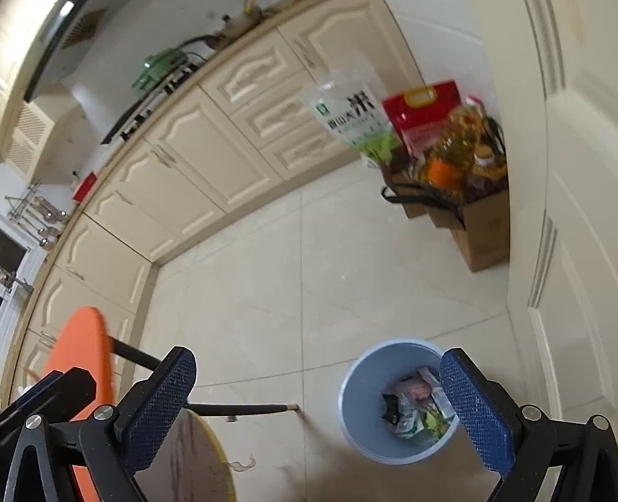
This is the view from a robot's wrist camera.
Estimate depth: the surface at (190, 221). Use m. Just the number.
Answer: 1.65
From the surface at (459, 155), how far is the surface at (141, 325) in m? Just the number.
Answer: 1.94
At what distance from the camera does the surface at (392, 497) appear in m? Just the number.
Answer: 0.54
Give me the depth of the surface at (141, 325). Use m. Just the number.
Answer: 1.66
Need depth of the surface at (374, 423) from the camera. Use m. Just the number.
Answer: 0.59
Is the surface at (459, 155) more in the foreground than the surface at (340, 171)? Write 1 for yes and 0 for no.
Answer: 1
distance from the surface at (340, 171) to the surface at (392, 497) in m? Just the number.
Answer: 1.36
